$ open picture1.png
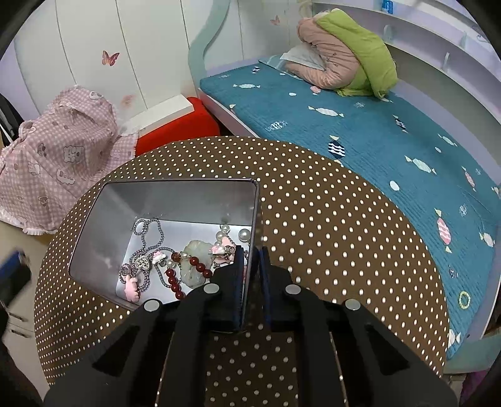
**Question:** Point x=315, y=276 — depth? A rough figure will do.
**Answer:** 150mm

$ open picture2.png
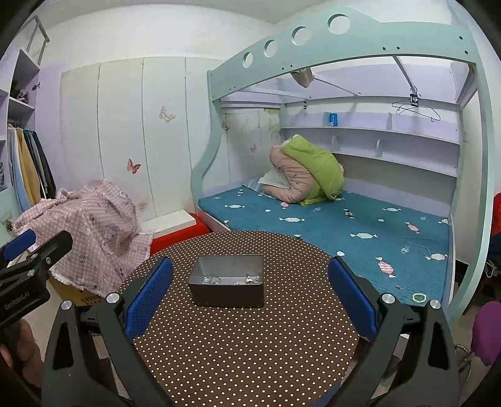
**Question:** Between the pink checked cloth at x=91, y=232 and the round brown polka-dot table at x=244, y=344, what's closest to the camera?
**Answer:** the round brown polka-dot table

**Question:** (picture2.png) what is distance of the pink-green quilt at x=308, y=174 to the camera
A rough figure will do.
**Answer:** 1464mm

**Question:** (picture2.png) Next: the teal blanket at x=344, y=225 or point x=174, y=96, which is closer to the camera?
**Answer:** the teal blanket at x=344, y=225

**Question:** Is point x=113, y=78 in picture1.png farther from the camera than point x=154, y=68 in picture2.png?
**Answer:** no

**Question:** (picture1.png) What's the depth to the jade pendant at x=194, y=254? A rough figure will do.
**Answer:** 161mm

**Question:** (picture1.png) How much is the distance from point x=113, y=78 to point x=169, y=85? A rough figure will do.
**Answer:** 423mm

